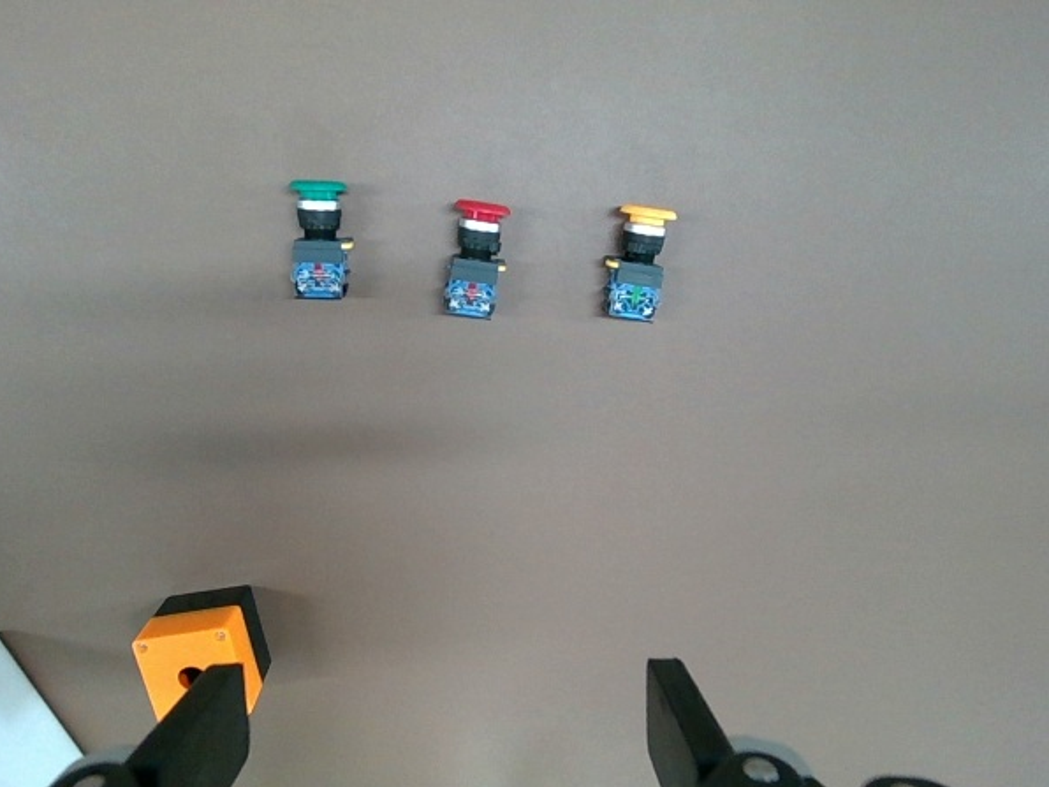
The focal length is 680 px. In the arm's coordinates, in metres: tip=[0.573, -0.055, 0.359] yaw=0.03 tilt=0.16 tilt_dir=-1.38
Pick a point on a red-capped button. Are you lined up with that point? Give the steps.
Red-capped button: pixel (474, 210)
Where the gripper would land: (459, 375)
Offset right in the picture ≈ 0.013 m
Offset up in the picture ≈ 0.118 m
Picture right, in the arm's axes = (cos(yaw), sin(yaw)) = (cos(0.03), sin(0.03)) = (1.000, 0.030)
Picture up, in the arm's axes = (-sin(yaw), cos(yaw)) = (-0.030, 1.000)
Move = offset right * picture right + offset up * picture up = 0.013 * (1.000, 0.030) + 0.118 * (-0.030, 1.000) = (0.009, 0.118) m
New position = tip + move = (0.573, -0.055) + (0.009, 0.118) = (0.582, 0.063) m
Length of the move = sqrt(0.009^2 + 0.118^2) = 0.118 m
Lined up (within 0.02 m)? 0.118 >= 0.02, so no
